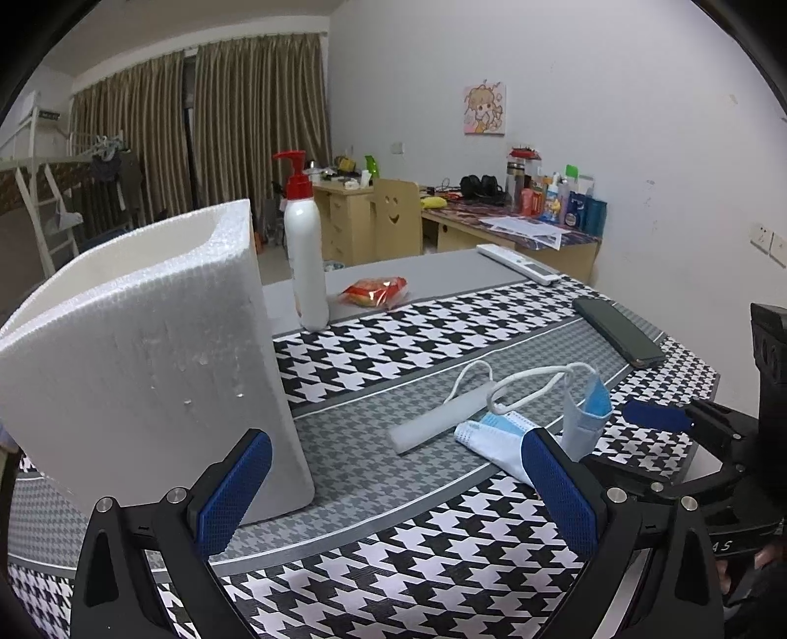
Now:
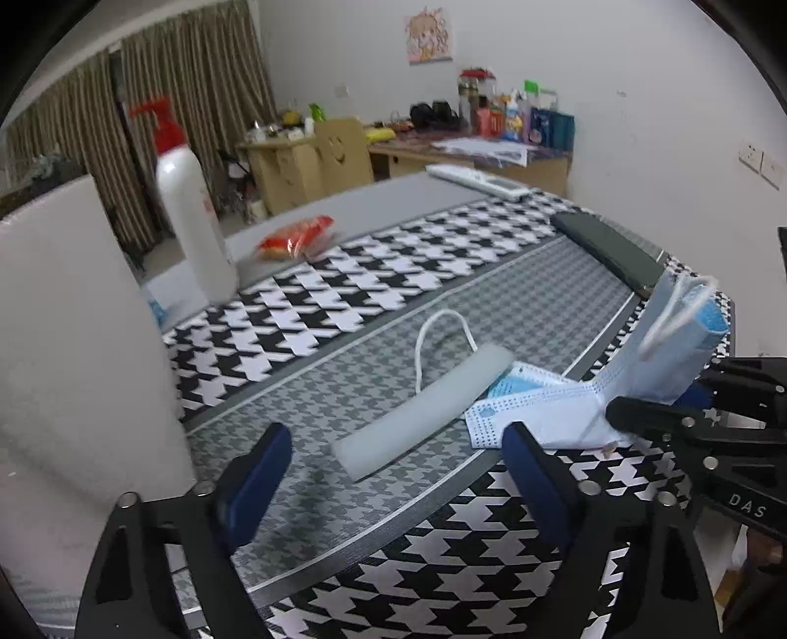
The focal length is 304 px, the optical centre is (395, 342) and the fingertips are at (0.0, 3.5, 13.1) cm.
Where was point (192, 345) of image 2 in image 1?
[290, 356]
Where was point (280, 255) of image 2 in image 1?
[364, 302]
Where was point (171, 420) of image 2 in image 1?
[285, 406]
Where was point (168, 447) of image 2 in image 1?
[284, 424]
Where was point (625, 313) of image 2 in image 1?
[618, 378]
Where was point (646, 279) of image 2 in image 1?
[639, 355]
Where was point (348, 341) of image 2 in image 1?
[423, 374]
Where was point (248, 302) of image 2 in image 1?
[338, 333]
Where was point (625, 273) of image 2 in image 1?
[624, 349]
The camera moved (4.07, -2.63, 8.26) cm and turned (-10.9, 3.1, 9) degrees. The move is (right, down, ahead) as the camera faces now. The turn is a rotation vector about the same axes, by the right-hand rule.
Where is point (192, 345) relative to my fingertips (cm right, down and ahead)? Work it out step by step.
Match in image 1: (290, 356)
Lens distortion: too large to triangulate
Depth by eye ≈ 20.6 cm
Right of the camera ≈ -16.4 cm
Down from the camera ≈ 0.2 cm
From the fingertips = (right, down, depth) - fingertips = (-16.4, 0.2, 20.6) - (0.0, 3.5, 13.1) = (-16.4, -3.3, 7.5) cm
Would closing now pinch that exact spot? no
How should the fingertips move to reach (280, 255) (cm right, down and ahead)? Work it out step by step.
Match in image 1: (364, 302)
Lens distortion: too large to triangulate
Depth by eye ≈ 27.2 cm
Right of the camera ≈ -11.2 cm
Down from the camera ≈ -8.5 cm
From the fingertips = (right, down, depth) - fingertips = (-11.2, -8.5, 27.2) - (0.0, 3.5, 13.1) = (-11.2, -12.0, 14.1) cm
Would closing now pinch that exact spot? no
